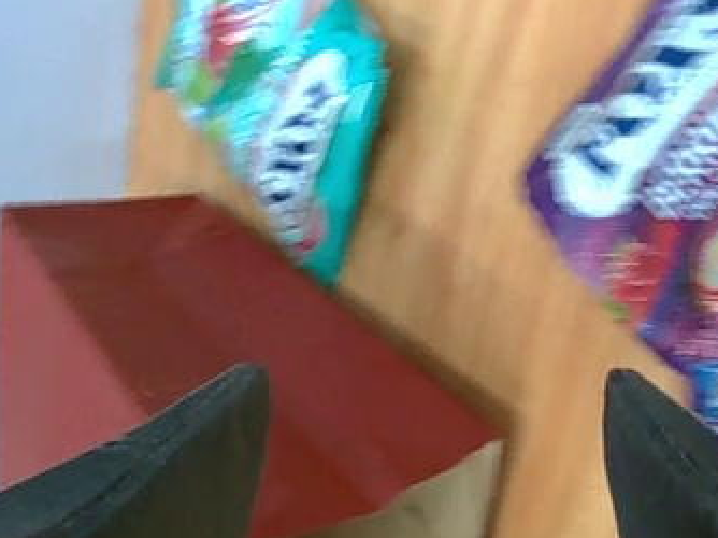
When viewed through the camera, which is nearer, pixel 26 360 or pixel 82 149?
pixel 26 360

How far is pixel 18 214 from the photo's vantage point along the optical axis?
43.3cm

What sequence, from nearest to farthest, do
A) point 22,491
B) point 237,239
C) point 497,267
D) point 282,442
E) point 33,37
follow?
point 22,491 → point 282,442 → point 497,267 → point 237,239 → point 33,37

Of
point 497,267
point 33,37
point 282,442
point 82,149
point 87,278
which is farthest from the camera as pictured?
point 82,149

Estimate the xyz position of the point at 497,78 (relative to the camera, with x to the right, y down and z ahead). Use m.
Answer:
(0.055, -0.075, 0.327)

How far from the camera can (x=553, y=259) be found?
31.4cm

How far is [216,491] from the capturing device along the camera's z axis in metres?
0.12

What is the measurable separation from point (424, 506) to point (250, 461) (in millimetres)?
256

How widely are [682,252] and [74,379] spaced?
0.25 meters

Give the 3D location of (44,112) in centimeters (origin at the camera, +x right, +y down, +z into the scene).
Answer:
(-19.9, -10.0, 56.5)

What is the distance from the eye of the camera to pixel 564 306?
0.31 meters

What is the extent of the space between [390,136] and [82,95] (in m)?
0.28

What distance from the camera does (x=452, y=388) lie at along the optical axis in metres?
0.37

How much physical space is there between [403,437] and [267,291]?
11.8 cm

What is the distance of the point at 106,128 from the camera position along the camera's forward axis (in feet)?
1.95

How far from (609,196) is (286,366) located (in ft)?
0.51

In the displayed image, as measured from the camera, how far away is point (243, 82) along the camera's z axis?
0.42 meters

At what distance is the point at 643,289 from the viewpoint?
0.839 ft

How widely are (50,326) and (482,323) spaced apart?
0.19 metres

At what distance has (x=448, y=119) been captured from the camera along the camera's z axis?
0.35 metres

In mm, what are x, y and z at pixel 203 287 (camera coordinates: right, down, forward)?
(-72, 9, 404)

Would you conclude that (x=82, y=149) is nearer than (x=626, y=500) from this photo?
No
